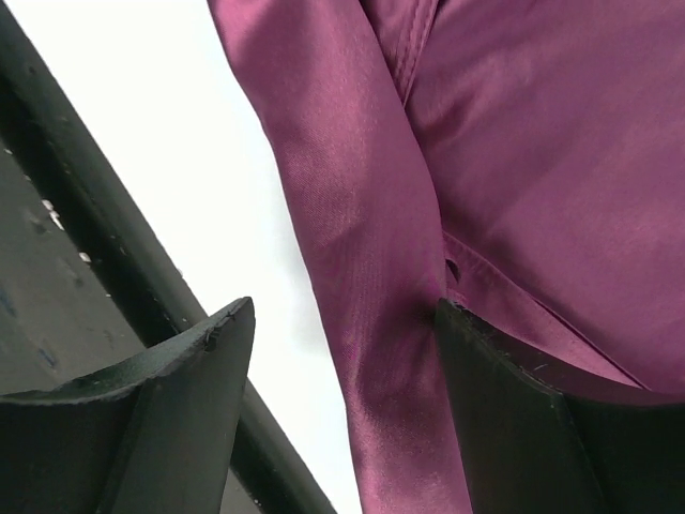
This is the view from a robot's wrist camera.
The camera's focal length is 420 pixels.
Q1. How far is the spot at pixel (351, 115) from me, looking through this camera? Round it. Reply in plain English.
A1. Somewhere near 15 cm.

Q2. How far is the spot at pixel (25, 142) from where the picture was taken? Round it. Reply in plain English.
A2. 20 cm, roughly.

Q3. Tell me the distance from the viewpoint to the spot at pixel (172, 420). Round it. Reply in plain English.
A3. The camera is 8 cm from the spot at pixel (172, 420).

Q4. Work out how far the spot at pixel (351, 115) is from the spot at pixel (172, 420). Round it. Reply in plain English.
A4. I get 11 cm.

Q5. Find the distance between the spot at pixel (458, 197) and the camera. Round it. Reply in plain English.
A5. The spot at pixel (458, 197) sits about 17 cm away.

